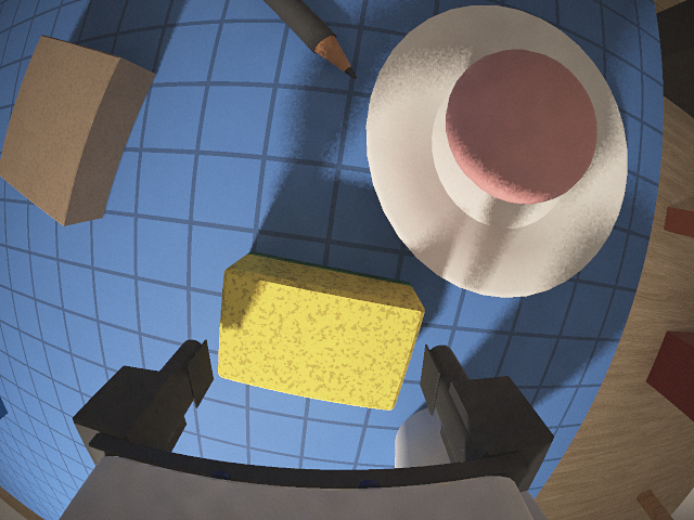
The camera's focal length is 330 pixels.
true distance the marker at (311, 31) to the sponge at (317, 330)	0.141 m
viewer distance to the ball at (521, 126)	0.094 m
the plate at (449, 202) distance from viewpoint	0.162 m
